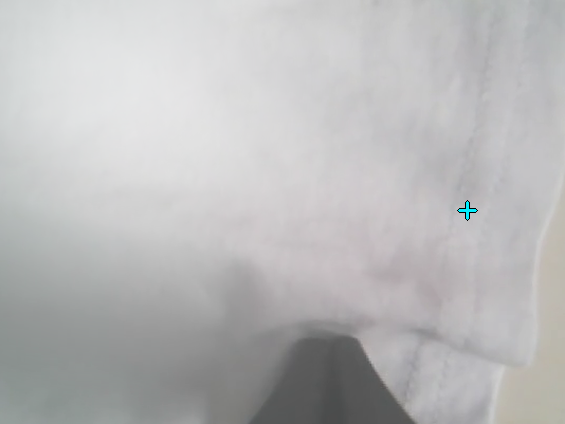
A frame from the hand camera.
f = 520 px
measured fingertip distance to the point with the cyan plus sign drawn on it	4.9 centimeters
